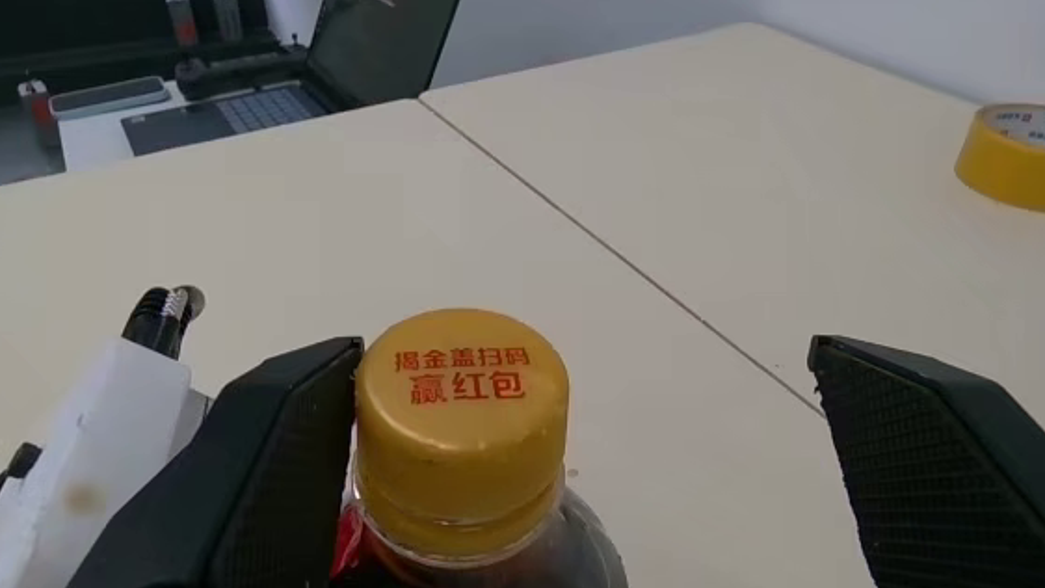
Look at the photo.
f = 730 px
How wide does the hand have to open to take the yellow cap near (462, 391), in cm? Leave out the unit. 2.6
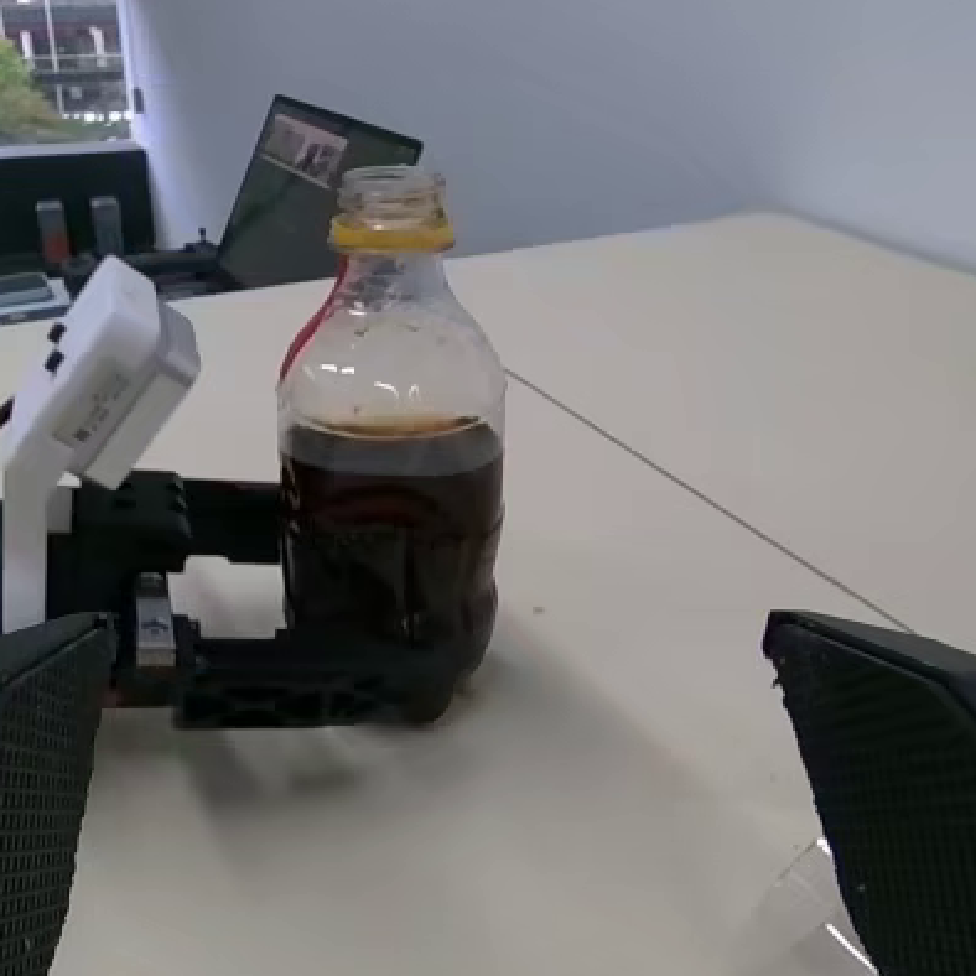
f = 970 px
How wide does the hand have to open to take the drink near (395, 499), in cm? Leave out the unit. 6.1
